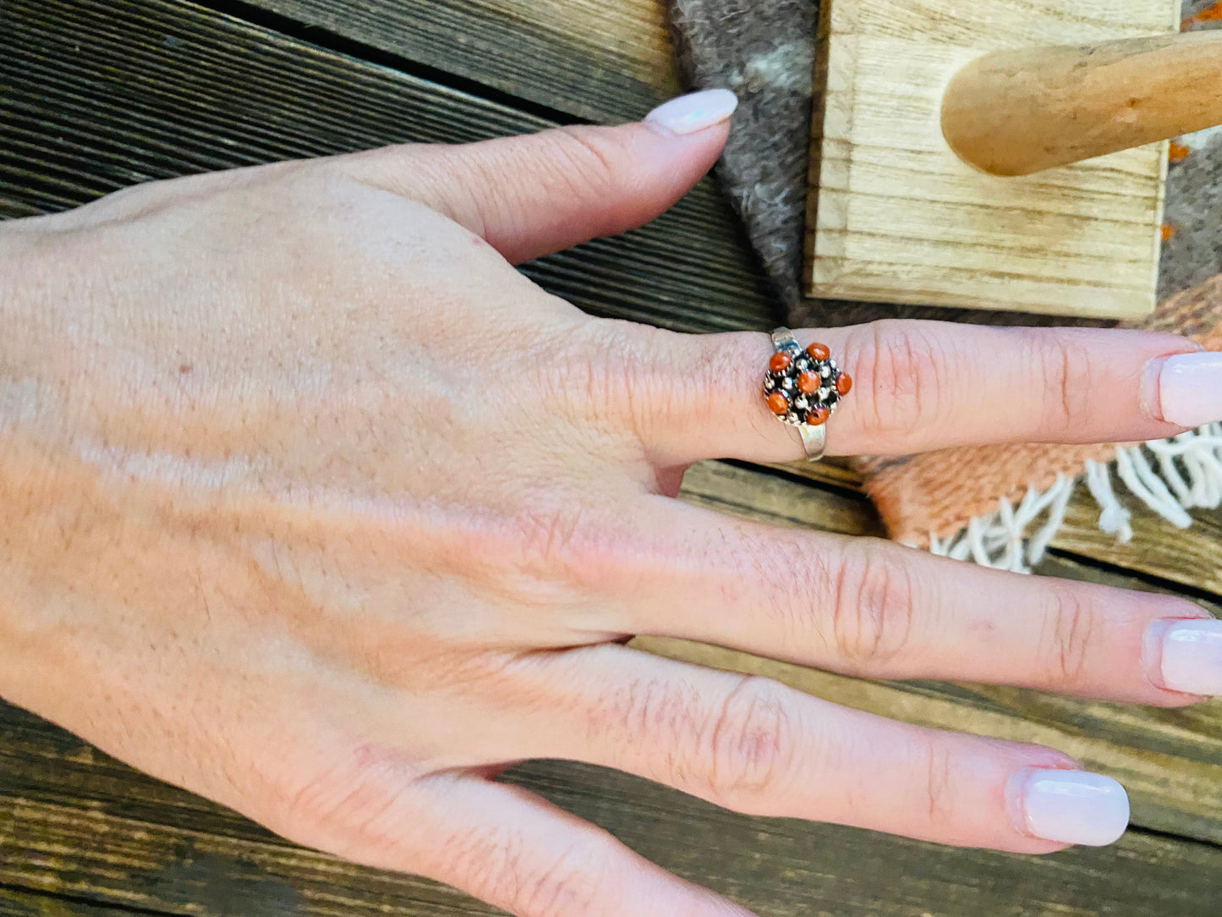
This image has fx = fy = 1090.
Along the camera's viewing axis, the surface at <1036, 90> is 160 mm out.
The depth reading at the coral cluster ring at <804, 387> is 150 mm.
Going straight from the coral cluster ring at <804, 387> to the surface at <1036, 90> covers 58 mm.
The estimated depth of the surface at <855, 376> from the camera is 154 mm.
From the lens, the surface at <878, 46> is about 173 mm away.
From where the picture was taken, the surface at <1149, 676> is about 157 mm away.
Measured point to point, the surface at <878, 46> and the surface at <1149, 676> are 104 mm apart.
